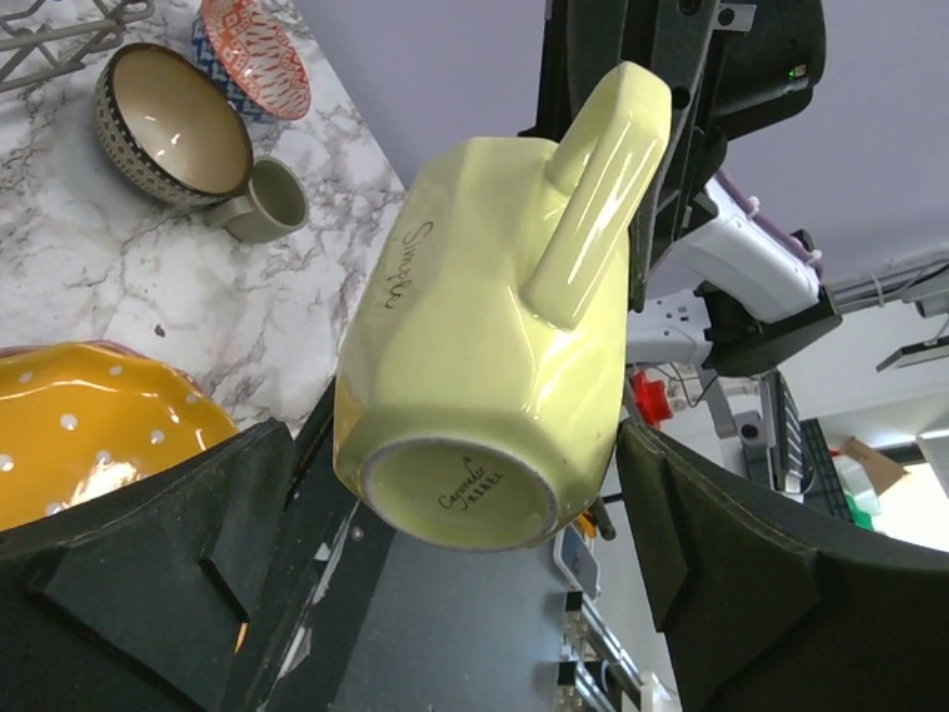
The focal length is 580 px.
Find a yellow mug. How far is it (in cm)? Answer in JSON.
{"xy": [479, 378], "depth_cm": 12.0}
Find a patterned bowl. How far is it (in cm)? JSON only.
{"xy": [169, 129], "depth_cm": 45.0}
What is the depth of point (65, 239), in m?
0.374
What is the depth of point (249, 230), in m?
0.489
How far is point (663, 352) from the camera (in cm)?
57.7
